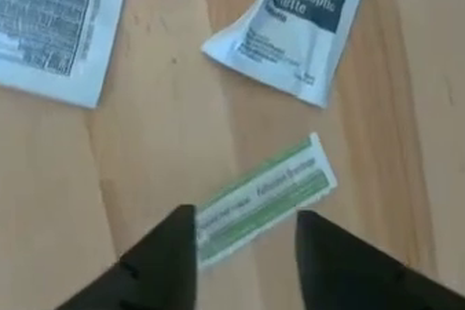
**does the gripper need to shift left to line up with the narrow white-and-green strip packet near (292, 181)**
No.

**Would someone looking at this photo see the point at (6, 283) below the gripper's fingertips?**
Yes.

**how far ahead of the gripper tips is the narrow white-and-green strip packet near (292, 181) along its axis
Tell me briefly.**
1.9 inches ahead.

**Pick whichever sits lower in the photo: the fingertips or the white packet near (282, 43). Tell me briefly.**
In the photo, the fingertips appear lower than the white packet near (282, 43).

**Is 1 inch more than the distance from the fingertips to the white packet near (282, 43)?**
No.

